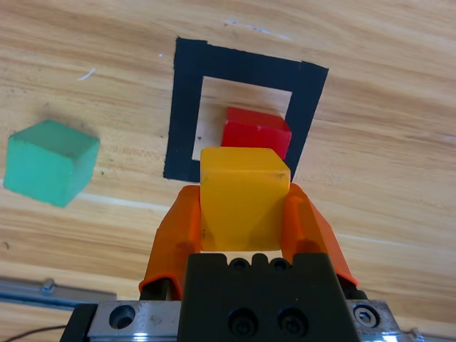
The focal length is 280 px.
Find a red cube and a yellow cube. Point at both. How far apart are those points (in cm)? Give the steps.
Red cube: pixel (256, 132), depth ~ 16.5 cm
Yellow cube: pixel (242, 192), depth ~ 12.5 cm
Offset in the image plane ~ 3.5 cm
Depth offset = 16.5 - 12.5 = 4.0 cm
Total distance = sqrt(offset in the image plane**2 + depth offset**2) = sqrt(3.5**2 + 4.0**2) = 5.3 cm
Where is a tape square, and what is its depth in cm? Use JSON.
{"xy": [184, 107], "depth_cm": 19.9}
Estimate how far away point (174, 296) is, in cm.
9.0
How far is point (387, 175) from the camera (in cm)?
22.2
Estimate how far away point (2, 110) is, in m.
0.201
